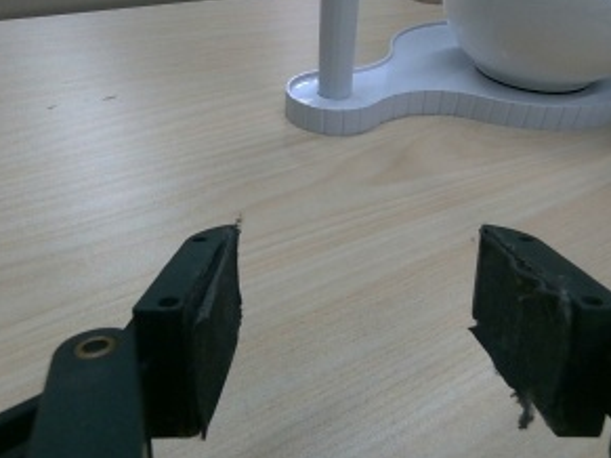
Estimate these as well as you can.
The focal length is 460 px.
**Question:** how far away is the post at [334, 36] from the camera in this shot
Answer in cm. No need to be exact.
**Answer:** Looks like 24 centimetres.

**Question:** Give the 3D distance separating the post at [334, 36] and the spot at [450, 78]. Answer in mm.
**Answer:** Around 86 millimetres.

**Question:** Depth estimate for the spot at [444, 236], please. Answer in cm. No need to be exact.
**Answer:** Close to 19 centimetres.

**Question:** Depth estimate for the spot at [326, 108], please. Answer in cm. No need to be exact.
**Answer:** I'd say 25 centimetres.

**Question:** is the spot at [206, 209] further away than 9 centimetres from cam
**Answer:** yes

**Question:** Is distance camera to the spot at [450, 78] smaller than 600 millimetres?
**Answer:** yes

